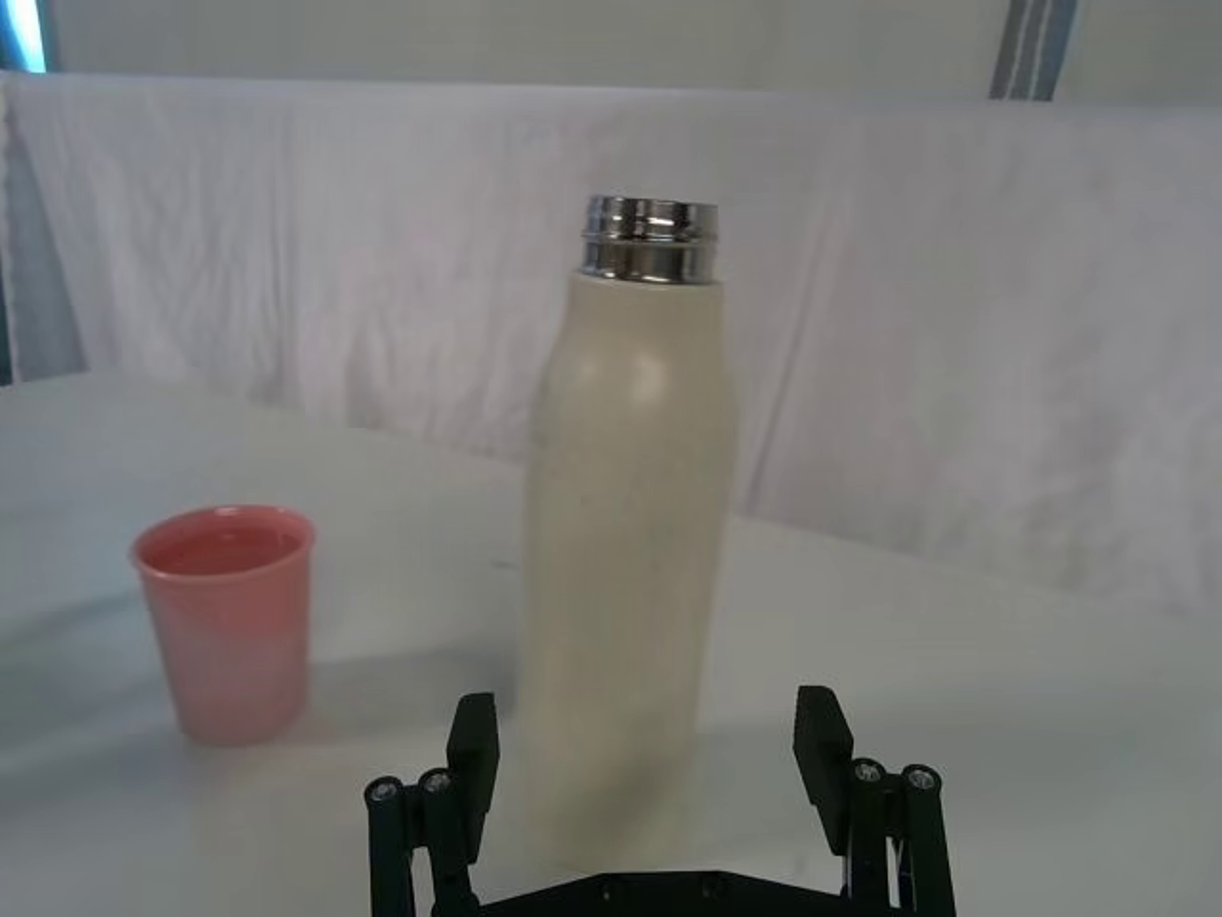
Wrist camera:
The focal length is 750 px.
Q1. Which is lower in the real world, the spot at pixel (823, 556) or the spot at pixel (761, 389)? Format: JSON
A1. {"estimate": "spot at pixel (823, 556)"}

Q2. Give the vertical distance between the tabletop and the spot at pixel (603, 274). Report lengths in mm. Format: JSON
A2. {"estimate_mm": 203}

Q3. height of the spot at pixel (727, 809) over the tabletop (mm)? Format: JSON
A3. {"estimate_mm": 0}

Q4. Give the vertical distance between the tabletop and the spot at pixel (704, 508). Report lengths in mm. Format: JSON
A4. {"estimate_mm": 138}

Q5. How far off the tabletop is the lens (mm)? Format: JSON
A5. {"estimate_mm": 225}

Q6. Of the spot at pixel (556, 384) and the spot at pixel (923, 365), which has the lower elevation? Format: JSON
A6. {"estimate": "spot at pixel (923, 365)"}

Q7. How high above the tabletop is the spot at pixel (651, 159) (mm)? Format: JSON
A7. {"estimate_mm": 254}

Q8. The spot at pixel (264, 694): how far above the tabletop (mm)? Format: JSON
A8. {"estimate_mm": 23}

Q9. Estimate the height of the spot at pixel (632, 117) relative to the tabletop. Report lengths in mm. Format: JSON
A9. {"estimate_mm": 285}

